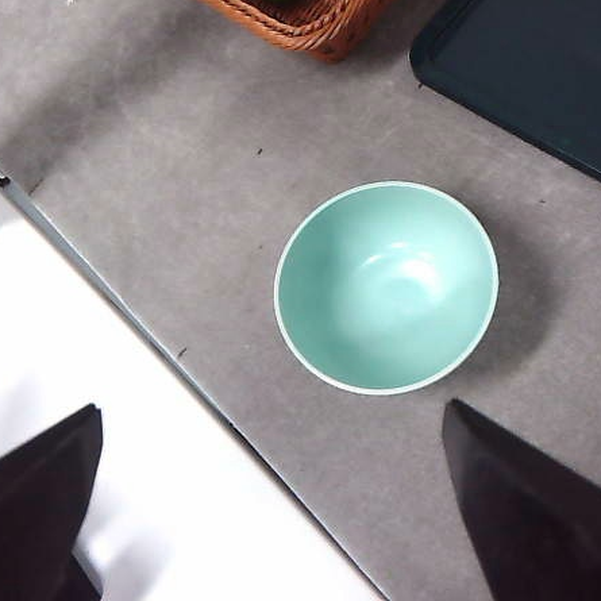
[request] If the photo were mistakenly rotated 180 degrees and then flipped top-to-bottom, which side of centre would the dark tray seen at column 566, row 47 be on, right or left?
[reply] left
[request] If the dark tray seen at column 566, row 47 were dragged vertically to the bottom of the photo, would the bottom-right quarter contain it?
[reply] yes
